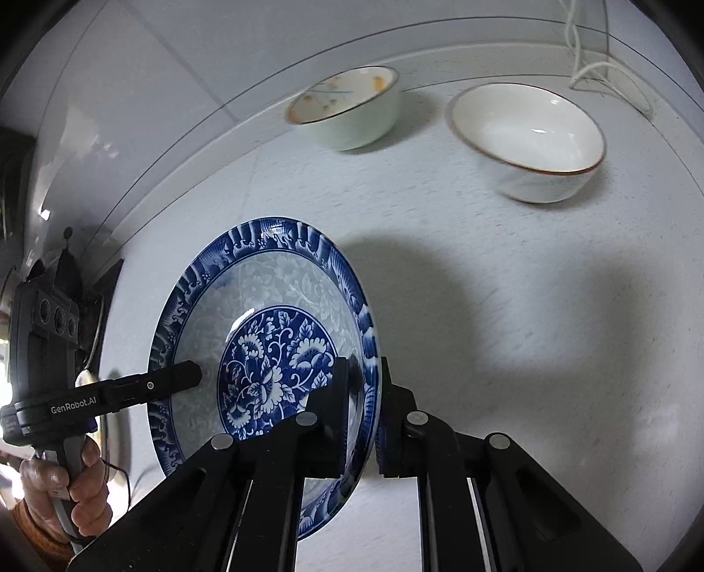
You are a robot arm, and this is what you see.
Query: Find the distance between the point at (253, 458) and the camera. [millimeters]
Result: about 64 mm
Query: Camera distance of the point at (317, 201)? [millimeters]
Result: about 239 mm
Query: What is the distance between the camera and the point at (307, 293)? [millimeters]
Result: about 144 mm
